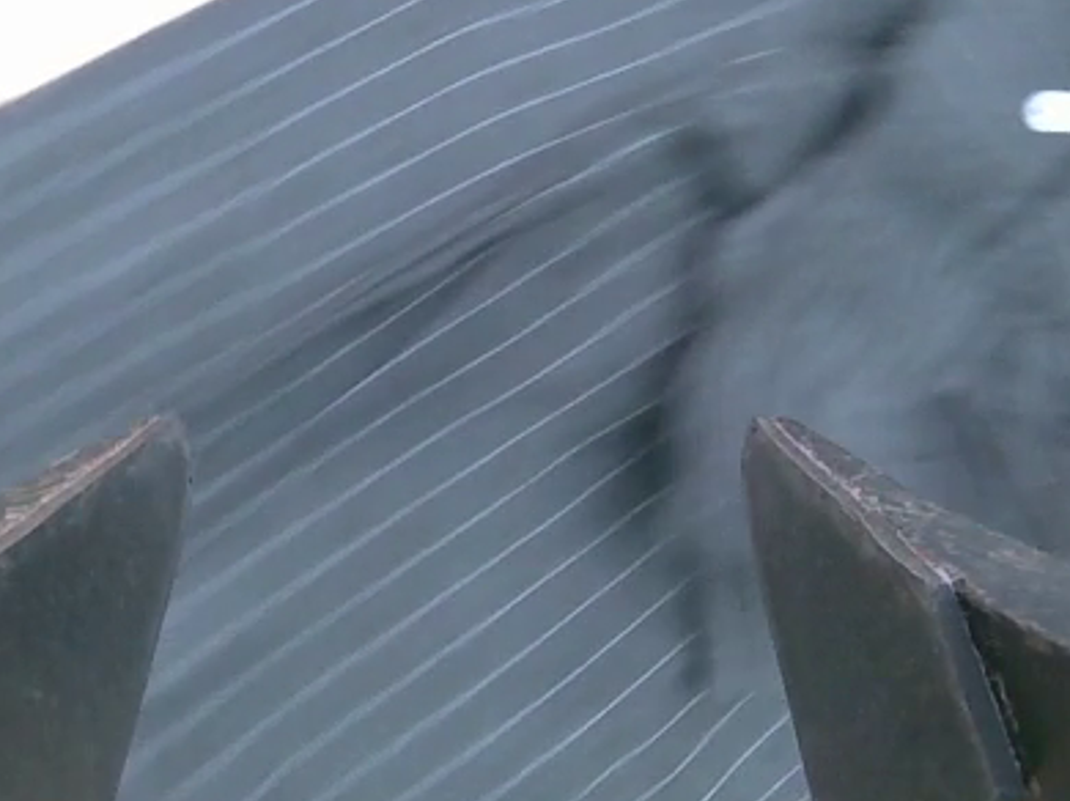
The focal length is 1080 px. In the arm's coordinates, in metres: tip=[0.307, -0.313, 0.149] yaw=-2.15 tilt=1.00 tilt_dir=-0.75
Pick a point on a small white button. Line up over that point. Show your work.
Small white button: at (1052, 111)
Spot straight below the gripper: (363, 426)
Error right in the image: about 0.205 m
Error up in the image: about 0.092 m
Image right, in the arm's axes = (cos(yaw), sin(yaw)) = (cos(-2.15), sin(-2.15)) = (-0.547, -0.837)
Image up, in the arm's axes = (-sin(yaw), cos(yaw)) = (0.837, -0.547)
Move = error right * image right + error up * image up = 0.205 * (-0.547, -0.837) + 0.092 * (0.837, -0.547) = (-0.035, -0.222) m
New position = tip + move = (0.307, -0.313) + (-0.035, -0.222) = (0.272, -0.535) m
Length of the move = sqrt((-0.035)^2 + (-0.222)^2) = 0.225 m
Lined up before moving (within 0.02 m)? 0.225 >= 0.02, so no
